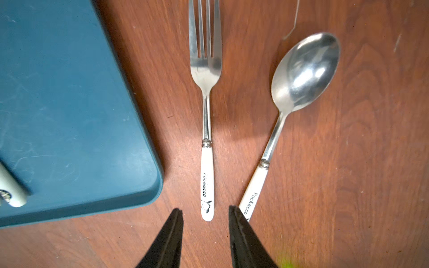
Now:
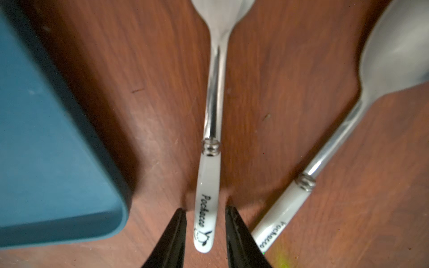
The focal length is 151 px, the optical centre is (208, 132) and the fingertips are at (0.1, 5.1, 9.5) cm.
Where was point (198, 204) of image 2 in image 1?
[202, 180]
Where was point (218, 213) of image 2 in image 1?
[214, 186]
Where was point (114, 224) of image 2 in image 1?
[151, 196]
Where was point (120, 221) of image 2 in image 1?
[156, 192]
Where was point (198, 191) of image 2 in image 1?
[201, 170]
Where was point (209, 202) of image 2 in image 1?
[208, 178]
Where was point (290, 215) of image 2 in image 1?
[259, 187]
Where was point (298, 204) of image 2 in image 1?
[261, 179]
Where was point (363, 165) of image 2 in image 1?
[299, 154]
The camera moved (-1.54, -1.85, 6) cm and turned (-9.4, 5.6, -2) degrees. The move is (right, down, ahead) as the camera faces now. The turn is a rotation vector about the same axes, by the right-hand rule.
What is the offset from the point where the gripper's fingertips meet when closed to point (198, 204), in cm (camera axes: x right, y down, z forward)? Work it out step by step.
Same point in image 1: (202, 180)
Lens distortion: small
Corrected for the turn = (202, 180) rotated by (9.4, -5.6, 2) degrees = (186, 154)
Disparity in y = 154 − 204 = -50 px
Pixels from centre = 154 − 132 = 22 px
Depth = (focal length × move down − pixels from centre × move ahead) / disparity = (151 × (-1.85) − 22 × 6) / (-50) = (-279.35 − 132) / (-50) = -411.35 / (-50) = 8.2 cm
Right of the camera ≈ -0.5 cm
Down from the camera ≈ 3.7 cm
Offset = (right, down, depth) − fingertips = (-0.5, 3.7, 8.2) − (0.1, 5.1, 9.5) = (-0.6, -1.4, -1.3) cm
Is that point where the fingertips would close? no
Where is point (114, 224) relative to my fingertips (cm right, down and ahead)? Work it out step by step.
Same point in image 1: (151, 196)
Lens distortion: small
Corrected for the turn = (151, 196) rotated by (9.4, -5.6, 2) degrees = (135, 168)
Disparity in y = 168 − 224 = -56 px
Pixels from centre = 168 − 132 = 36 px
Depth = (focal length × move down − pixels from centre × move ahead) / disparity = (151 × (-1.85) − 36 × 6) / (-56) = (-279.35 − 216) / (-56) = -495.35 / (-56) = 8.8 cm
Right of the camera ≈ -5.6 cm
Down from the camera ≈ 5.1 cm
Offset = (right, down, depth) − fingertips = (-5.6, 5.1, 8.8) − (0.1, 5.1, 9.5) = (-5.7, 0.0, -0.7) cm
Is that point where the fingertips would close? no
